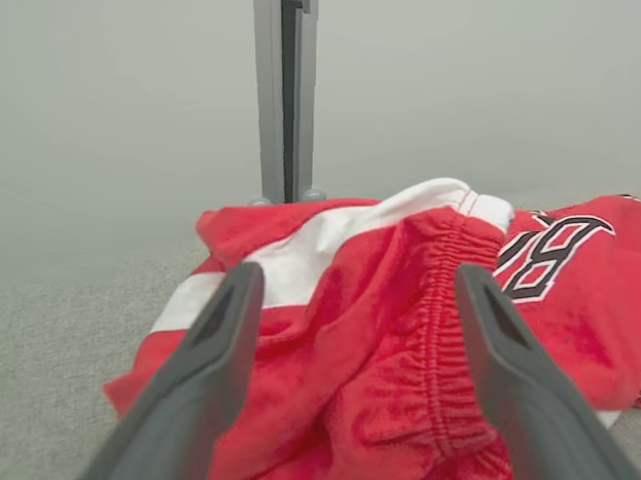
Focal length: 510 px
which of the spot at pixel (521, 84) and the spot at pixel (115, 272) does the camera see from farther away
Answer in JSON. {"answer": "spot at pixel (521, 84)"}
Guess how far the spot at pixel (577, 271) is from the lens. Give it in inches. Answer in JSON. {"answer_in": 8.4}
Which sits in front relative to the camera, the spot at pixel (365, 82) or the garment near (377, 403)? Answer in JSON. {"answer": "garment near (377, 403)"}
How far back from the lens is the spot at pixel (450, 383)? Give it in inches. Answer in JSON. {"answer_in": 5.2}
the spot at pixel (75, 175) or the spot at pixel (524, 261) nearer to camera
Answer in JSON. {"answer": "spot at pixel (524, 261)"}
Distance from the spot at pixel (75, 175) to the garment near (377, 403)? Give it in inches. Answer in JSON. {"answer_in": 21.6}
